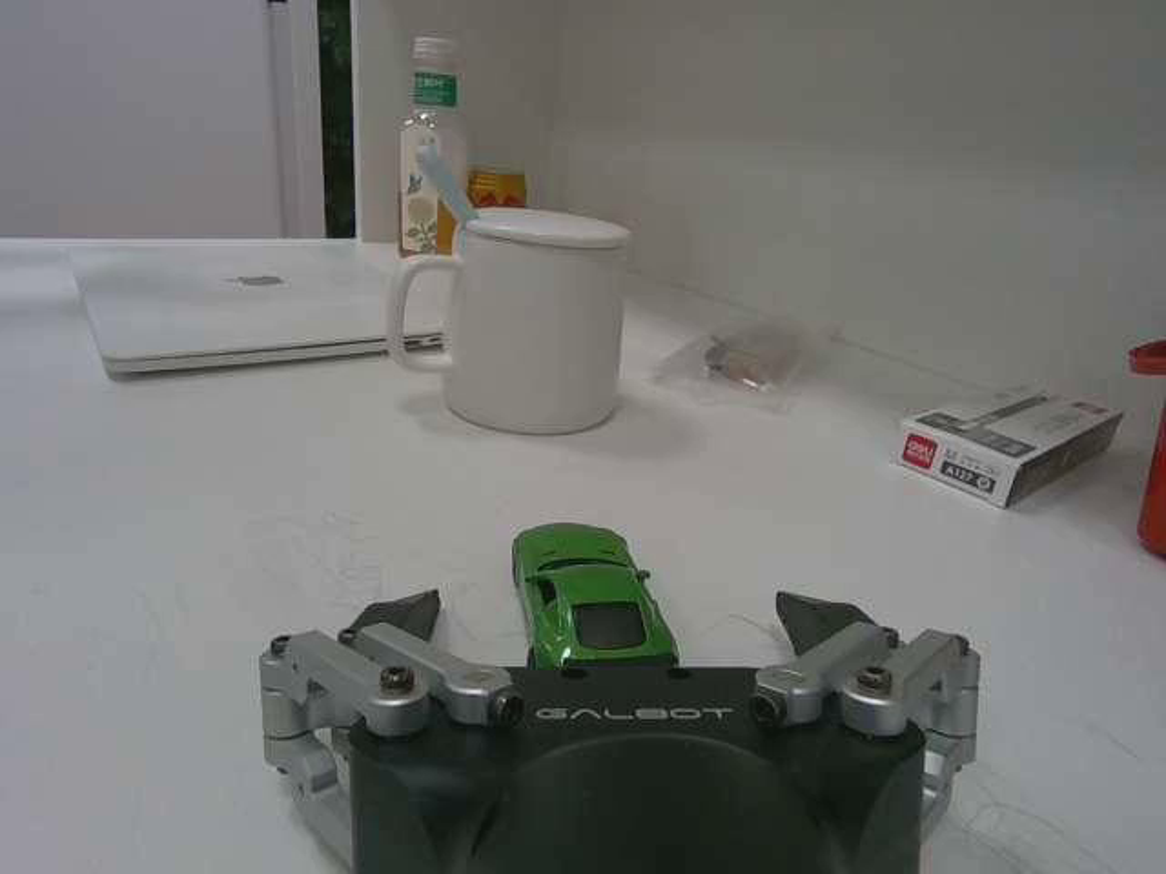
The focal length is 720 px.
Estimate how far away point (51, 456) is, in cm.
28.5
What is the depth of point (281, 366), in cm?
40.4
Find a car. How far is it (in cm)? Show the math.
Position in the image: (587, 590)
Edges: (520, 596), (651, 593)
Apparent span = sqrt((651 - 520)**2 + (596 - 593)**2) = 131 px
Physical span ~ 3.7 cm
Distance = focal length * physical span / apparent span = 720 * 3.7 / 131 = 20.3 cm
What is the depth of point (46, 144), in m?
1.896
